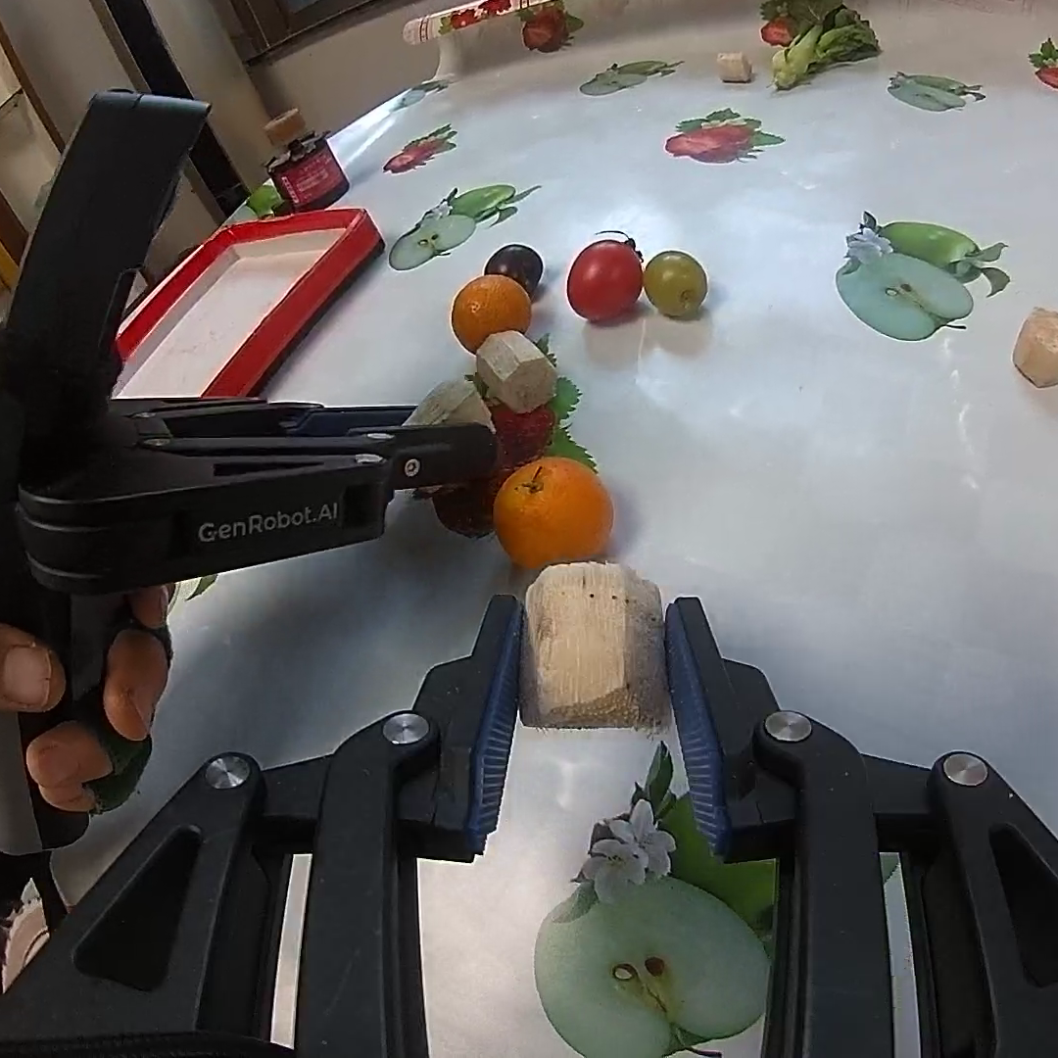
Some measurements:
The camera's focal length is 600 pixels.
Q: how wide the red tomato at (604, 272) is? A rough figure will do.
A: It measures about 3 centimetres.
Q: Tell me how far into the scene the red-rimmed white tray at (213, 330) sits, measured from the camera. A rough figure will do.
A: It's 36 centimetres away.
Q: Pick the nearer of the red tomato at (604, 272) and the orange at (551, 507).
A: It looks like the orange is nearer.
